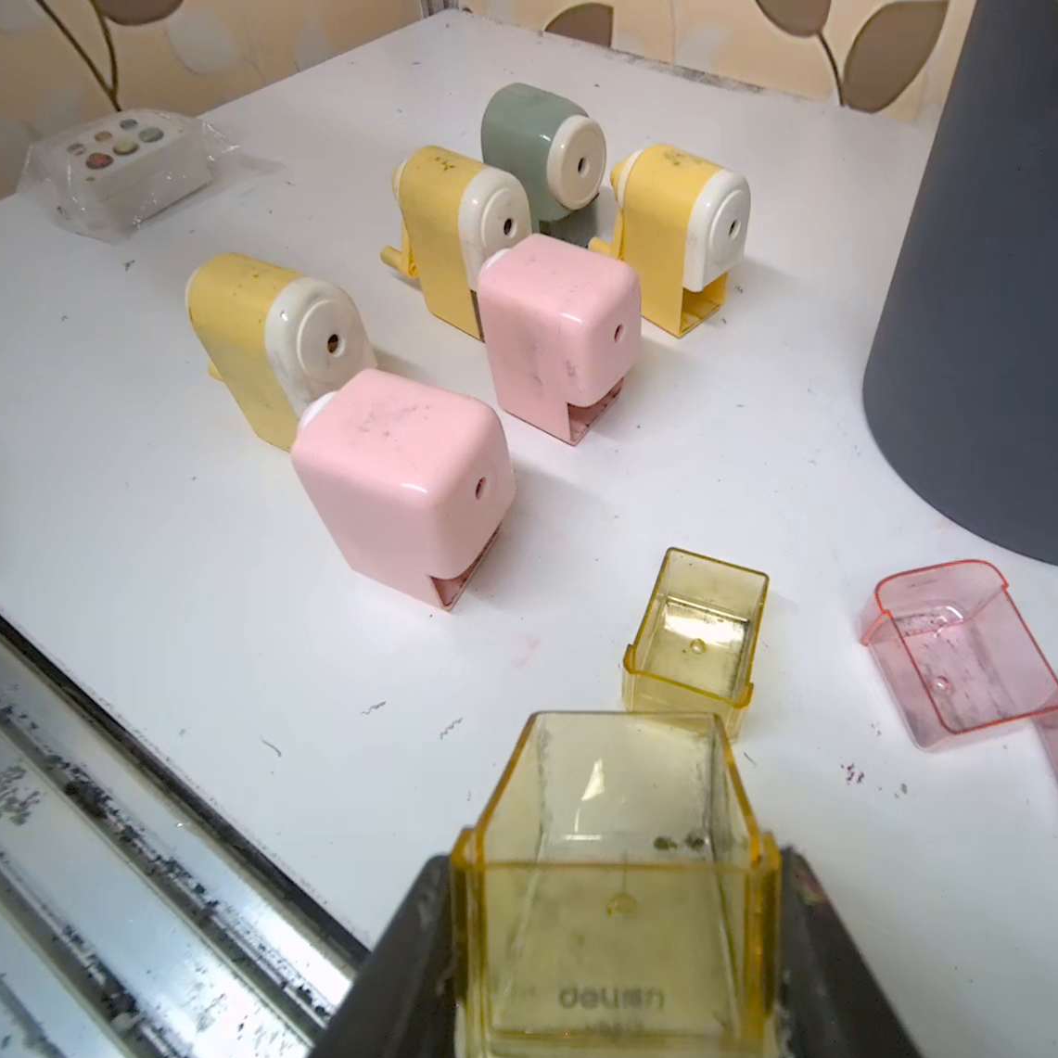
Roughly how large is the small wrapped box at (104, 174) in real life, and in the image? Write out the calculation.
Physical span: about 13.4 cm
Opposite edges: (45, 212), (196, 118)
Span in pixels = sqrt((196 - 45)^2 + (212 - 118)^2) = 178 px
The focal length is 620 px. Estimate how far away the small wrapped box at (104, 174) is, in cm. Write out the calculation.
Depth = focal length * physical span / span in pixels = 620 * 13.4 / 178 = 46.7 cm
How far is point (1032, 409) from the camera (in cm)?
25.0
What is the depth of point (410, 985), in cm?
7.0
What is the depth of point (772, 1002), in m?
0.080
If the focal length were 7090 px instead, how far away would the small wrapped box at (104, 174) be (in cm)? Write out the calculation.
Depth = focal length * physical span / span in pixels = 7090 * 13.4 / 178 = 533.7 cm
